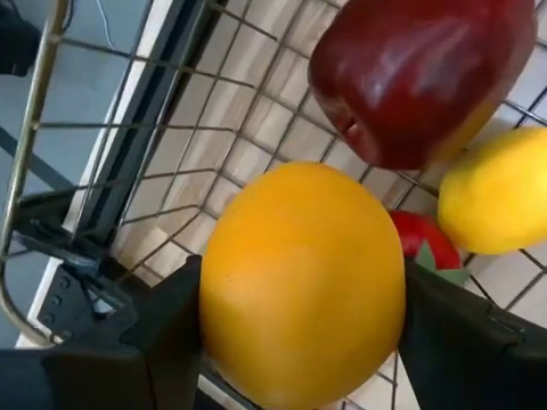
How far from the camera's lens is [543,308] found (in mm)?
210

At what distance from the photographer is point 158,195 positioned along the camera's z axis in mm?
254

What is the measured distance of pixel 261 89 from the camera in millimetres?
218

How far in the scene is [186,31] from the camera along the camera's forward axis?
7.94 inches

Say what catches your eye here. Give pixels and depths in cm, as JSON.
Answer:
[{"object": "orange", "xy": [302, 286], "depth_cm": 7.7}]

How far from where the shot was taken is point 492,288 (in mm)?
214

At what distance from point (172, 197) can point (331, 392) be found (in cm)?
19.6

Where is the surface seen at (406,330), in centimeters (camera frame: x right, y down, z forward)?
(3.2, 3.0, 8.9)

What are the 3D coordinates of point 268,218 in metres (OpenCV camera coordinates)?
(-0.001, 0.003, 0.083)

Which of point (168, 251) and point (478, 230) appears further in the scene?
point (168, 251)

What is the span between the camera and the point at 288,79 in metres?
0.212

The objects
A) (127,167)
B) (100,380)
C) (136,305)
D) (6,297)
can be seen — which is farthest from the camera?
(127,167)

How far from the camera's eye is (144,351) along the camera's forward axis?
5.7 centimetres

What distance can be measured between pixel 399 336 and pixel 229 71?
0.181 m

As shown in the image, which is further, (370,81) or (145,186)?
(145,186)

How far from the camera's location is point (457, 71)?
0.429ft

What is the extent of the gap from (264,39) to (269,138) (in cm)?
5.6

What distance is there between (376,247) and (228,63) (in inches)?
6.72
